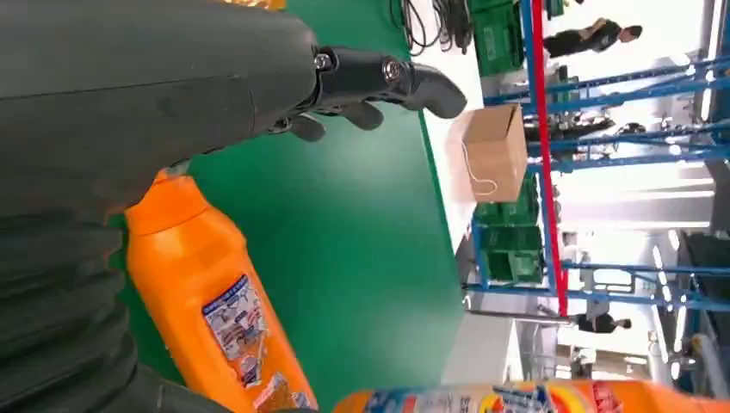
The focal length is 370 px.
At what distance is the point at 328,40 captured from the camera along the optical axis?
500 millimetres

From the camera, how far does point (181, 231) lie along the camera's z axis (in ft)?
0.84

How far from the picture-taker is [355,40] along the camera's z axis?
0.56m

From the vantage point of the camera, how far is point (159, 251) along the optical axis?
0.25m

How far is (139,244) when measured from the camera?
25.1 centimetres

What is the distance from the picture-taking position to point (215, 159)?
0.34 m

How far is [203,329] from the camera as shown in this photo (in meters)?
0.27
